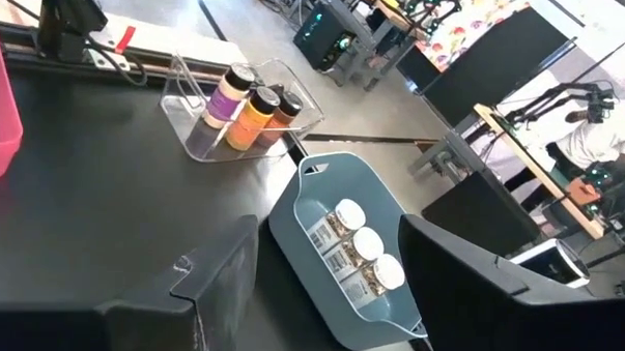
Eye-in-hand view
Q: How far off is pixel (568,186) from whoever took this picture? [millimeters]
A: 2523
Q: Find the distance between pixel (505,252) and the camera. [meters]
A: 2.438
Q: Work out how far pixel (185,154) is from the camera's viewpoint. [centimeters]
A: 51.8
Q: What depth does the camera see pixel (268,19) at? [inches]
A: 142.4
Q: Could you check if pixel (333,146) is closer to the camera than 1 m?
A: No.
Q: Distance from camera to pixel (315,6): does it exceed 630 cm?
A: No.
